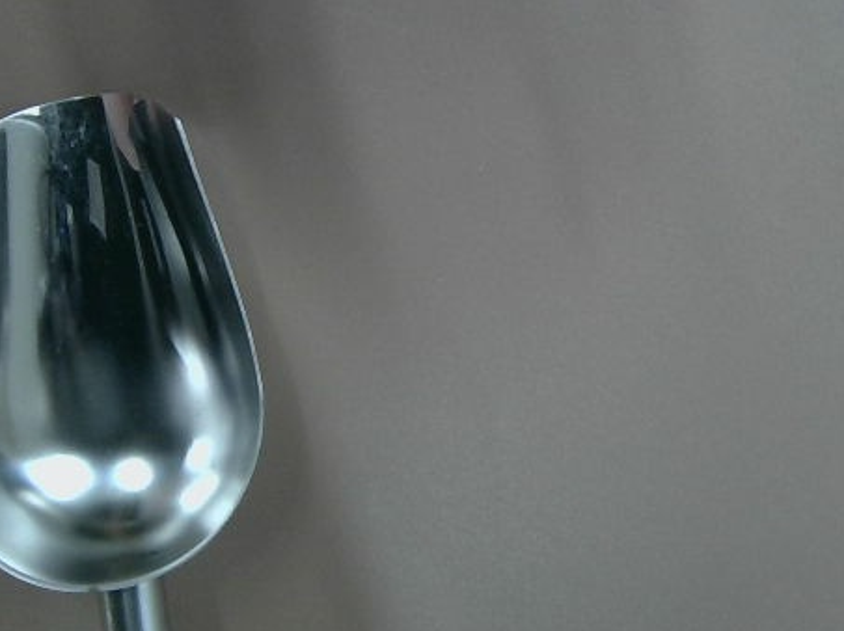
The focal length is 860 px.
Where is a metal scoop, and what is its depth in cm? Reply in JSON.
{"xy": [95, 417], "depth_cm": 25.4}
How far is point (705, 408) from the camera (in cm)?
29.7
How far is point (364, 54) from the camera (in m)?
0.279
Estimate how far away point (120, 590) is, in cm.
25.2
